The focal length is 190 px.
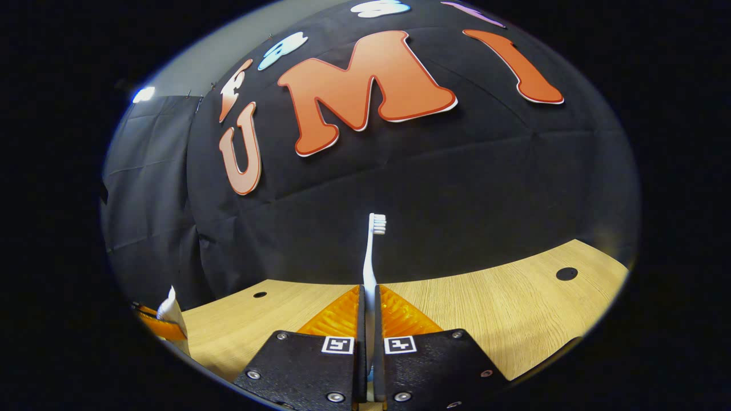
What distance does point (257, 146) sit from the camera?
46.5cm

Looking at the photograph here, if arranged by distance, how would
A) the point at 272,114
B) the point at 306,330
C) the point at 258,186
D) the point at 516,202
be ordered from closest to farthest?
1. the point at 306,330
2. the point at 516,202
3. the point at 272,114
4. the point at 258,186

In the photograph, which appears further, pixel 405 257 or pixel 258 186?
pixel 258 186

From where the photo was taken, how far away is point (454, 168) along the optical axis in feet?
1.02

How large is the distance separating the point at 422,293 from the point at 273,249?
1.696 ft

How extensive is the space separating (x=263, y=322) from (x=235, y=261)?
0.47 metres

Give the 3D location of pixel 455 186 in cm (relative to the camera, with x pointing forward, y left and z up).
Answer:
(32.2, -16.9, 5.2)

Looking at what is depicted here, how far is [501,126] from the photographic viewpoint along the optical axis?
0.24 meters

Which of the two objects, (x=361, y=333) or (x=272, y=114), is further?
(x=272, y=114)

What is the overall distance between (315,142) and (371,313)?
0.40 m

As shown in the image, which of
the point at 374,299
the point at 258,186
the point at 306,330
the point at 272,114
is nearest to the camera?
the point at 306,330

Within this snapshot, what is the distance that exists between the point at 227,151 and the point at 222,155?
5.8cm

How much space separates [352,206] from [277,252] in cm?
37.4

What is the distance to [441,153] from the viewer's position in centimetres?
31.0

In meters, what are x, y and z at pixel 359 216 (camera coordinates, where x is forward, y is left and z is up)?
(0.420, 0.018, -0.013)

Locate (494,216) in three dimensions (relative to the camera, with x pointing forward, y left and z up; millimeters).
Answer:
(310, -258, -13)

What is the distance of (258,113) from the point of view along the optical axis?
16.85 inches

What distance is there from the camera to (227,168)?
56.6 centimetres

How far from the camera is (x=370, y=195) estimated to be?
392mm

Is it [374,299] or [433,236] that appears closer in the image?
[374,299]

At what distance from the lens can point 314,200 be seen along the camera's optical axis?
448 millimetres

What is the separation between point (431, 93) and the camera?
0.870 ft

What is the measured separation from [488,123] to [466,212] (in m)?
0.21
